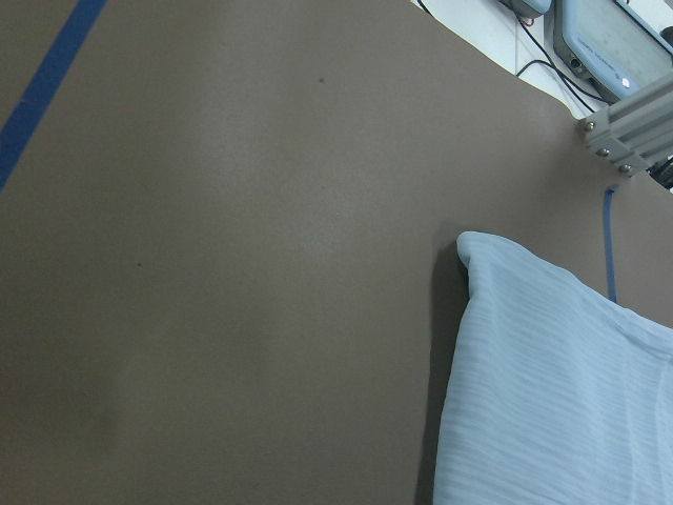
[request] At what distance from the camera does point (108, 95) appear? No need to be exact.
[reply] The camera is 22 centimeters from point (108, 95).
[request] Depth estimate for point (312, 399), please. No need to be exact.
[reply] I'd estimate 23 centimeters.
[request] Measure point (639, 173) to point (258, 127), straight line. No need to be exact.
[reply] ~40 centimeters
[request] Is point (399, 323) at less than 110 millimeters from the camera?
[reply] No
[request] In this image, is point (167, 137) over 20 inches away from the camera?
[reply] No
